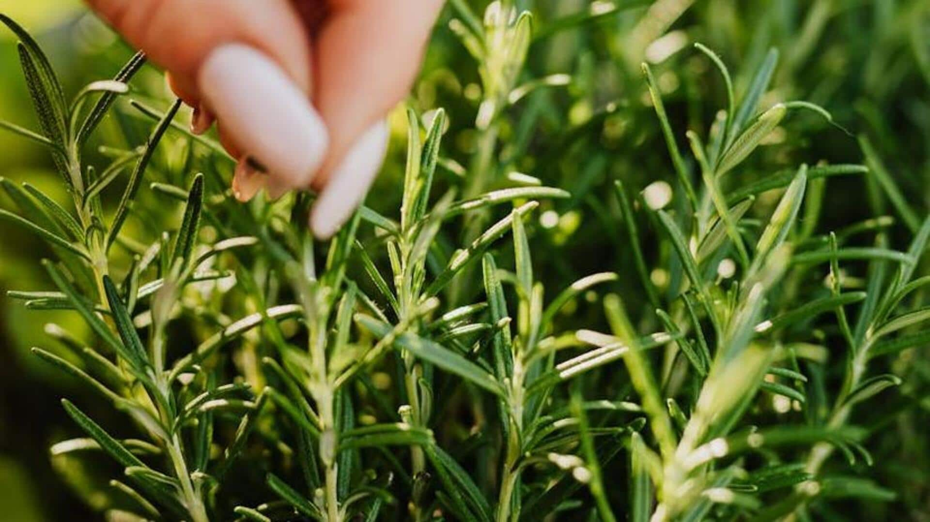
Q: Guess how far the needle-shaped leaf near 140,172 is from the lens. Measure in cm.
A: About 20.6 centimeters.
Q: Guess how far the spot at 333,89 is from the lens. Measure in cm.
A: About 19.6 centimeters.
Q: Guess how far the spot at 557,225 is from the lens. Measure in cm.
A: About 25.8 centimeters.
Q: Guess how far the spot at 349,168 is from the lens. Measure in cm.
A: About 19.8 centimeters.
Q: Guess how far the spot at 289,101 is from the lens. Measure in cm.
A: About 18.9 centimeters.
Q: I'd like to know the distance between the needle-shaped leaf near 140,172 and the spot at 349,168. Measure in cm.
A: About 3.0 centimeters.
